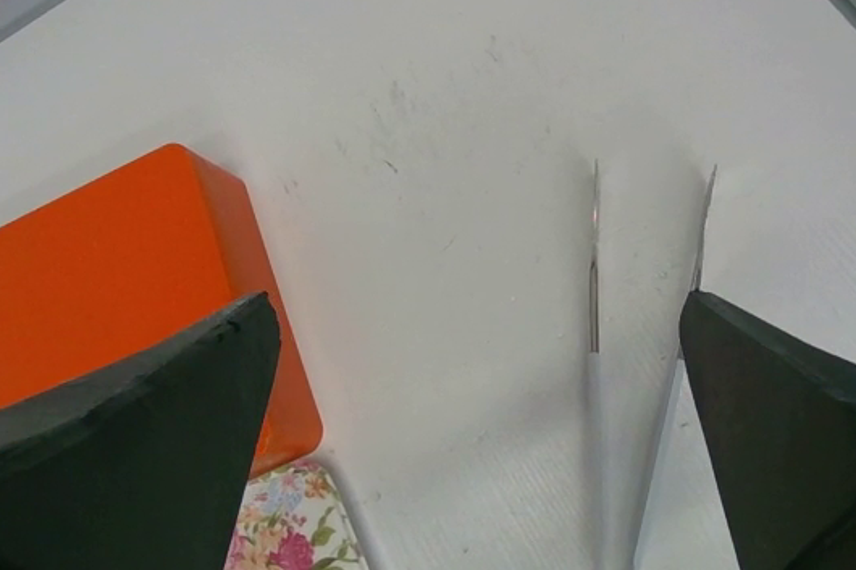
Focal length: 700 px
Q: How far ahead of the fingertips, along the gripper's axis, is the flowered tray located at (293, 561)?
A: 2.7 cm from the fingertips.
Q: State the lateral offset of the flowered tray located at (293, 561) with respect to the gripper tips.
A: Just about 11.3 cm to the left.
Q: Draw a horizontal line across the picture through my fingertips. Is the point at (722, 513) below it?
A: Yes.
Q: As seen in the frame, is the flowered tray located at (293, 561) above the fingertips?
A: No.
